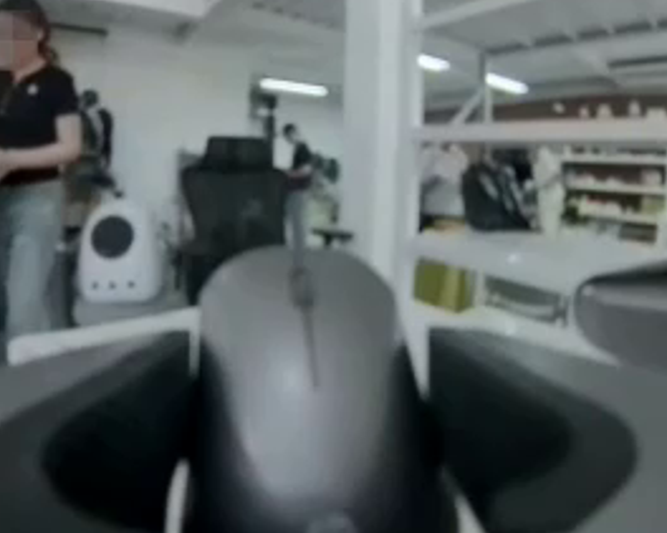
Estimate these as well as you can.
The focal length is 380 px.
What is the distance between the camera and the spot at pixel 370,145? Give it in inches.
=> roughly 54in
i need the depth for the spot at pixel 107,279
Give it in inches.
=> roughly 51in
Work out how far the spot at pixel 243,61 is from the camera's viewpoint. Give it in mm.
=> roughly 4239mm
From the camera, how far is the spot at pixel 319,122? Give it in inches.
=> roughly 242in
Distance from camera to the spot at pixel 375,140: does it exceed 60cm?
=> yes
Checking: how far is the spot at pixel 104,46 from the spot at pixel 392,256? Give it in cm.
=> roughly 390cm
